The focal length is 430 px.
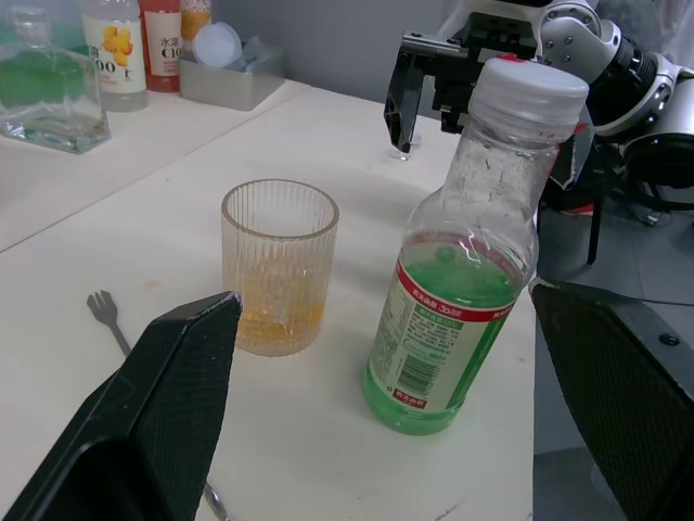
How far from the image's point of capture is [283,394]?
0.852ft

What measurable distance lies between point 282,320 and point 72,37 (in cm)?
46.2

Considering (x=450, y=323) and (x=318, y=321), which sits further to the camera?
(x=318, y=321)

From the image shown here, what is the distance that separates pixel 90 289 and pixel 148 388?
11.20 inches

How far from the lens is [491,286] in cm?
18.9

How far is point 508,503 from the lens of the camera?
0.22m

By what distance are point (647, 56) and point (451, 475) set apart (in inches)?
12.76

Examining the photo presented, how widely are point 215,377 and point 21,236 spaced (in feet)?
1.13

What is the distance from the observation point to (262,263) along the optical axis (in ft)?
0.77

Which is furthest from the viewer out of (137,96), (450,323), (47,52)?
(137,96)

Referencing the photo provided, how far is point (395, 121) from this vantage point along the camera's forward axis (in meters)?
0.25

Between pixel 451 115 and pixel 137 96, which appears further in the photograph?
pixel 137 96

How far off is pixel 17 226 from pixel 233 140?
0.838ft

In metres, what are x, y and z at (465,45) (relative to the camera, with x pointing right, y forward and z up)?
(0.064, 0.228, 0.116)

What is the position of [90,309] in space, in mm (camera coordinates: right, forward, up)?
(-171, 286, -32)

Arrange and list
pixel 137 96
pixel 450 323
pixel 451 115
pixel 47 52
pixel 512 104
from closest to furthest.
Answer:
pixel 512 104
pixel 450 323
pixel 451 115
pixel 47 52
pixel 137 96

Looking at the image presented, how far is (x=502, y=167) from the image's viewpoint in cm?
17.2

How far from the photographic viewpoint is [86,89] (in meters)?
0.42

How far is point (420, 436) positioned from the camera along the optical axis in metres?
0.25

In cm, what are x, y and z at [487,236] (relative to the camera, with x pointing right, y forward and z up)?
(6.2, 18.9, 1.1)

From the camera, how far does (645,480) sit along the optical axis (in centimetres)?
6.5

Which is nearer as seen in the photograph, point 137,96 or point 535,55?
point 535,55

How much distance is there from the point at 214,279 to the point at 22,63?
29.7cm
